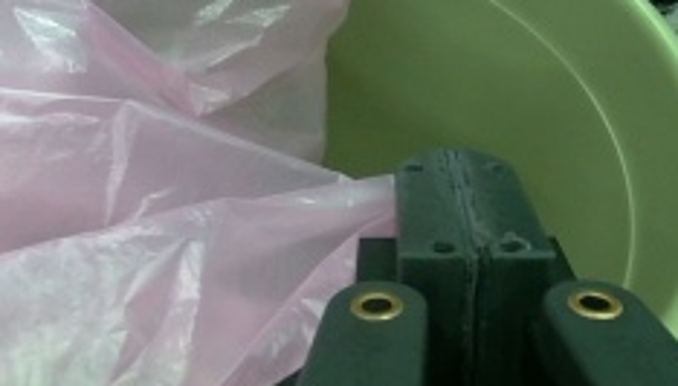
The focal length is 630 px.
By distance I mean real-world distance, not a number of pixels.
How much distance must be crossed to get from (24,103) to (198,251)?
0.182 ft

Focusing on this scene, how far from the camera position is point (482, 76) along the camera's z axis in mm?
223

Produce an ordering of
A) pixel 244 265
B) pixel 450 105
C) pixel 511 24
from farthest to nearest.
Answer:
pixel 450 105
pixel 511 24
pixel 244 265

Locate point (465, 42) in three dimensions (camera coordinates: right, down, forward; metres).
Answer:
(0.046, -0.054, 0.222)

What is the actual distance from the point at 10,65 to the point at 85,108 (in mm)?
21

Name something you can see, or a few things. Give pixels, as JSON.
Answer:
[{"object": "film", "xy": [4, 169]}]

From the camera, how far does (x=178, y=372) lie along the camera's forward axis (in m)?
0.12

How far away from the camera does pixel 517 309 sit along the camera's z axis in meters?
0.08

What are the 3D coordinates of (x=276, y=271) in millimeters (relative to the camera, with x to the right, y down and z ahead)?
(-13, 17, 142)

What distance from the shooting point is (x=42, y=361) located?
115mm

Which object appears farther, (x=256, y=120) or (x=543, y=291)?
(x=256, y=120)

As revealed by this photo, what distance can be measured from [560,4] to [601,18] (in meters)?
0.02

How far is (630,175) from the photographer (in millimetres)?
175

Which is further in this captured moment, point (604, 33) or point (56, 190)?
point (604, 33)

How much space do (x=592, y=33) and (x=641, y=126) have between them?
0.114 feet

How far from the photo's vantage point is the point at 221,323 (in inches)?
5.16

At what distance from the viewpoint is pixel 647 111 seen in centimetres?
17.1

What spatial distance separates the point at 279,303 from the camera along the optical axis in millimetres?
137
